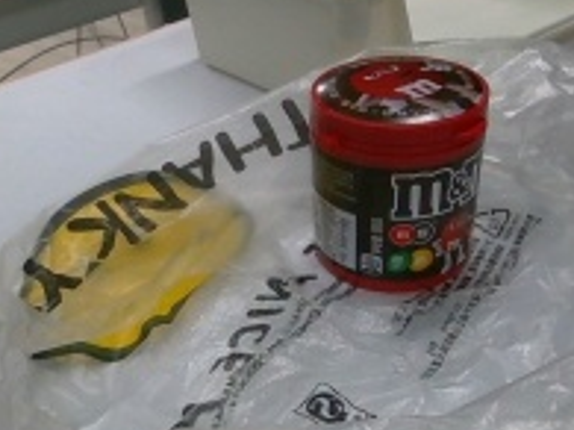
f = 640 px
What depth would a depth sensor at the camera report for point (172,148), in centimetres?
28.6 cm
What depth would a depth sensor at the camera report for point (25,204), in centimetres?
32.6 cm
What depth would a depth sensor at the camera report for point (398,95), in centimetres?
22.8 cm
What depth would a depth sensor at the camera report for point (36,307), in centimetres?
23.2 cm
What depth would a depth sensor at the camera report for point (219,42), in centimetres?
43.8 cm
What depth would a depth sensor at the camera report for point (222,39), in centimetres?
43.1 cm
